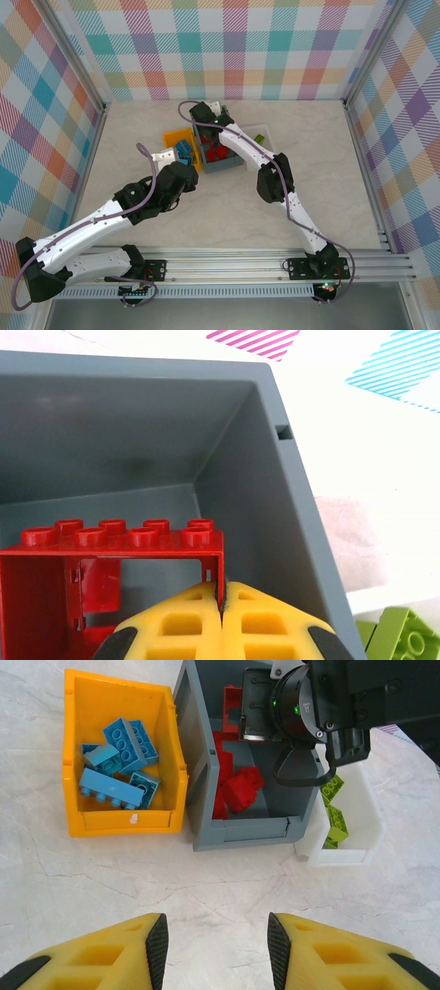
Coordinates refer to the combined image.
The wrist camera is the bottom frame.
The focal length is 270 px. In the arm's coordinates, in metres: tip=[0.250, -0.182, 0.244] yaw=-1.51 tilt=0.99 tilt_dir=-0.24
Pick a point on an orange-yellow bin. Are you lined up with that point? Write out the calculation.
Orange-yellow bin: at (121, 821)
Where the gripper would land if it went straight down: (128, 951)
Offset right in the picture: about -0.029 m
Offset up in the picture: about 0.125 m
Picture right, in the arm's axes = (cos(yaw), sin(yaw)) = (cos(-1.51), sin(-1.51)) = (0.061, -0.998)
Picture up, in the arm's axes = (-sin(yaw), cos(yaw)) = (0.998, 0.061)
Move = offset right * picture right + offset up * picture up = -0.029 * (0.061, -0.998) + 0.125 * (0.998, 0.061) = (0.123, 0.037) m
Target = tip + move = (0.250, -0.182) + (0.123, 0.037) = (0.373, -0.145) m
Distance to move = sqrt(0.123^2 + 0.037^2) = 0.128 m
Lined up (within 0.02 m)? 0.128 >= 0.02, so no
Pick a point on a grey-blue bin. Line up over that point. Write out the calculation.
Grey-blue bin: at (237, 836)
Where the gripper would land if it went straight down: (128, 951)
Offset right in the picture: about 0.104 m
Offset up in the picture: about 0.127 m
Picture right, in the arm's axes = (cos(yaw), sin(yaw)) = (cos(-1.51), sin(-1.51)) = (0.061, -0.998)
Picture up, in the arm's axes = (-sin(yaw), cos(yaw)) = (0.998, 0.061)
Move = offset right * picture right + offset up * picture up = 0.104 * (0.061, -0.998) + 0.127 * (0.998, 0.061) = (0.133, -0.096) m
Target = tip + move = (0.250, -0.182) + (0.133, -0.096) = (0.383, -0.278) m
Distance to move = sqrt(0.133^2 + (-0.096)^2) = 0.164 m
Already lined up (within 0.02 m)? 0.164 >= 0.02, so no
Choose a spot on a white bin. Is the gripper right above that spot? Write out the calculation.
White bin: at (344, 855)
Where the gripper would land if it went straight down: (128, 951)
Offset right in the picture: about 0.275 m
Offset up in the picture: about 0.126 m
Picture right, in the arm's axes = (cos(yaw), sin(yaw)) = (cos(-1.51), sin(-1.51)) = (0.061, -0.998)
Picture up, in the arm's axes = (-sin(yaw), cos(yaw)) = (0.998, 0.061)
Move = offset right * picture right + offset up * picture up = 0.275 * (0.061, -0.998) + 0.126 * (0.998, 0.061) = (0.143, -0.267) m
Target = tip + move = (0.250, -0.182) + (0.143, -0.267) = (0.393, -0.449) m
Distance to move = sqrt(0.143^2 + (-0.267)^2) = 0.303 m
Lined up (within 0.02 m)? 0.303 >= 0.02, so no
